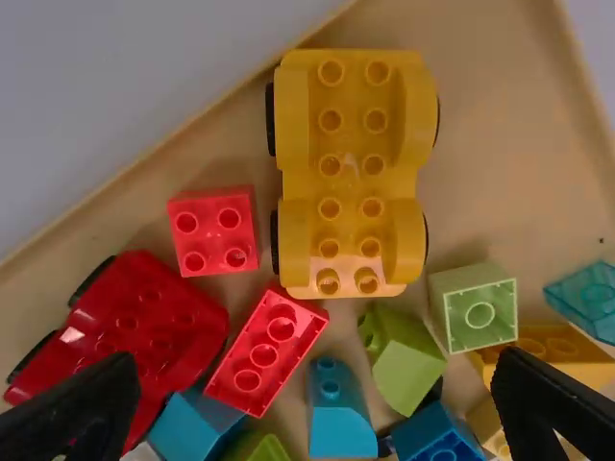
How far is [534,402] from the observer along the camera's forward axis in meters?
0.078

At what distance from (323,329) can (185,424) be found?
3.02 inches

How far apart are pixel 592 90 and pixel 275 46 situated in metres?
0.138

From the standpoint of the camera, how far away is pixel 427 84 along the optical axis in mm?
128

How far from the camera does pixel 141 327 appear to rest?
155 millimetres

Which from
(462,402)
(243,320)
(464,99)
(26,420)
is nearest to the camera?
(26,420)

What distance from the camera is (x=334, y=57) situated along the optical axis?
0.134m

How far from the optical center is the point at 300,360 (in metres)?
0.176

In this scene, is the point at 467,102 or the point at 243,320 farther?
the point at 243,320

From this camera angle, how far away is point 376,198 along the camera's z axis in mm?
147

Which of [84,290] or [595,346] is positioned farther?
[595,346]

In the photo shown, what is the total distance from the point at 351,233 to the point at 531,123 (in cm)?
9.7

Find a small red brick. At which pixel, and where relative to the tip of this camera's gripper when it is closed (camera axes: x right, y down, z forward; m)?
(213,231), offset (-0.042, -0.035, 0.059)

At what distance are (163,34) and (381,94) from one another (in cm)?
8.9

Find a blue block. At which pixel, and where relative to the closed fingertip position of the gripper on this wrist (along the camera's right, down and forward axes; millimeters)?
[437,433], offset (60, 64, 89)

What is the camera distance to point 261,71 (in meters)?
0.149

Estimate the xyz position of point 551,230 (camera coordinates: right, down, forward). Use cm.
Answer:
(11.6, -0.2, 18.4)

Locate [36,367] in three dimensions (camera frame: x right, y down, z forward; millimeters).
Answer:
(-115, 55, 152)

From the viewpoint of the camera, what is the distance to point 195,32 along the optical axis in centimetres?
14.8
